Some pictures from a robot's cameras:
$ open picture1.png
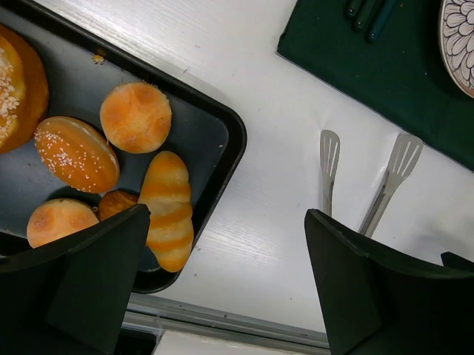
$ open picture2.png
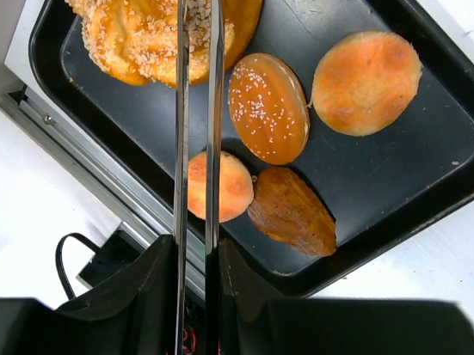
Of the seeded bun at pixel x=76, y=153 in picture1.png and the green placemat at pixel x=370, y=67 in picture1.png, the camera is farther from the green placemat.
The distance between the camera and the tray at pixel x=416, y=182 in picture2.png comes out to 27 centimeters.
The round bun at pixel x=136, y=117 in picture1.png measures 7 centimeters across.
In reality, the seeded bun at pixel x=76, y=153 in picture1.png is 5 centimeters wide.
